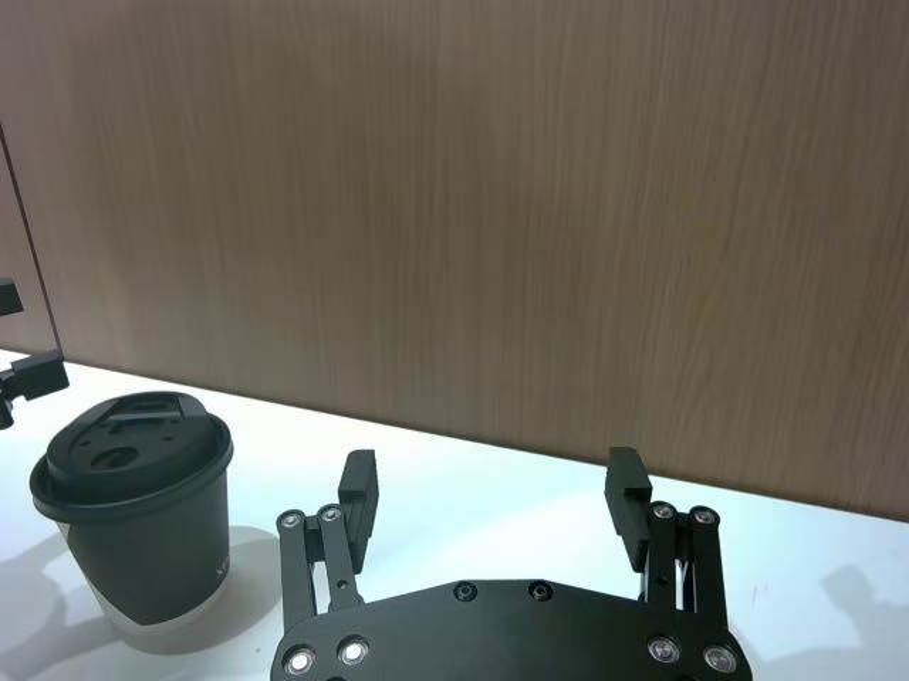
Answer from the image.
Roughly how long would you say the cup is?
12.0 cm

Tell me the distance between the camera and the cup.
24.7 cm

